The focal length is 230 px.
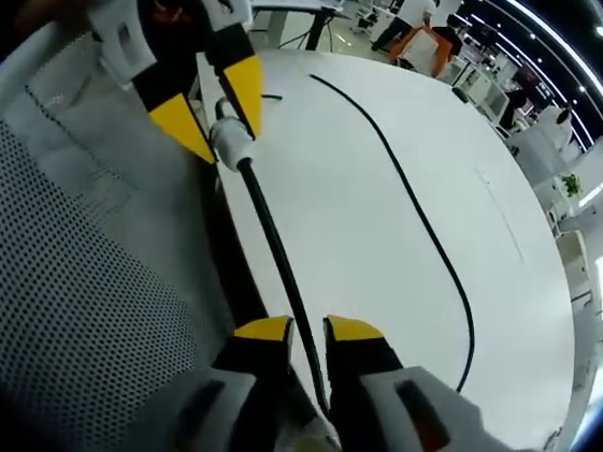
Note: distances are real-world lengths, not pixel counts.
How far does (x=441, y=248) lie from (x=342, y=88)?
0.371 metres

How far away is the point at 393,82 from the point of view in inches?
20.79

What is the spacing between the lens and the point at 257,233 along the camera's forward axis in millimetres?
234

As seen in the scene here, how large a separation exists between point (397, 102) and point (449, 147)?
17.1 cm

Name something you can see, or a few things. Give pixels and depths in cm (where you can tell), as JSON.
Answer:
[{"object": "gland", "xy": [229, 139], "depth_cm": 10.7}, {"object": "cable", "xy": [275, 243]}]

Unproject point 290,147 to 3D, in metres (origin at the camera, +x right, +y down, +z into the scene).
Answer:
(-0.015, -0.107, 0.298)

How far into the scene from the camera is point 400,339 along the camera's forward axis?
0.218m

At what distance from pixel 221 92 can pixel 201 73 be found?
0.092 m

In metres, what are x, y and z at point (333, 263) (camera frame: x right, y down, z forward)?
(0.035, 0.041, 0.241)

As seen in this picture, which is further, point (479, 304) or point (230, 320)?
point (479, 304)

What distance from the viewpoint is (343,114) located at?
36.6 cm

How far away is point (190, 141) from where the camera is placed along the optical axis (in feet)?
0.350

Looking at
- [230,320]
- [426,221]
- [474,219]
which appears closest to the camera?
[230,320]

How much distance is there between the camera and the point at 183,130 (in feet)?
0.331

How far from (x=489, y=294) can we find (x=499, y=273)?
0.071 m

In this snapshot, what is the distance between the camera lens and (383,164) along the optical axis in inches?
13.14

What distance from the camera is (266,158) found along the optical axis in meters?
0.279

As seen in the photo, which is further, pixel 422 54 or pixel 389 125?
pixel 422 54
